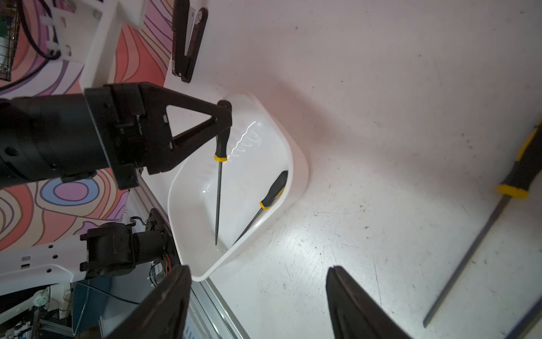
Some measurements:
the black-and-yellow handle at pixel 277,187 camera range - 10.0 inches
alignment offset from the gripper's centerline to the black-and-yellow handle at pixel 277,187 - 0.8 inches to the right, then 1.8 inches down
